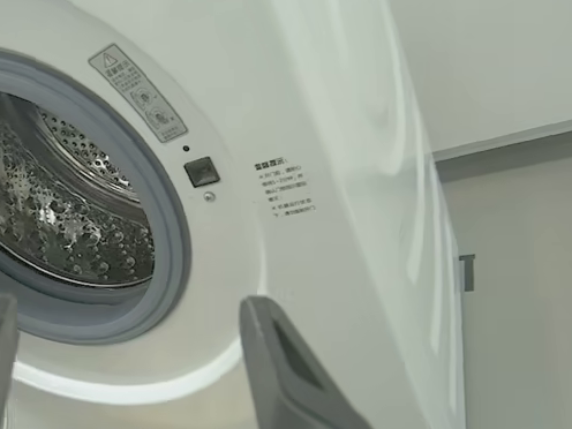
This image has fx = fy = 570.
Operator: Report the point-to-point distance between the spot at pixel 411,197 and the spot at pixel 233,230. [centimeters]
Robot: 24.5 centimetres
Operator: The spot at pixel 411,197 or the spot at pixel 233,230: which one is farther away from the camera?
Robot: The spot at pixel 411,197
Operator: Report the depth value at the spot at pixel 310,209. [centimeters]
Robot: 40.0 centimetres
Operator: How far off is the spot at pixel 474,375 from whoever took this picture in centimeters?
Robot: 76.5 centimetres
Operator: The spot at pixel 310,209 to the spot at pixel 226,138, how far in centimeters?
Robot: 7.4 centimetres
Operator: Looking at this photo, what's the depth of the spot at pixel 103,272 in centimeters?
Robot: 52.8 centimetres
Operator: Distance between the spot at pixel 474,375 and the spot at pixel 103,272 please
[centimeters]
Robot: 47.6 centimetres
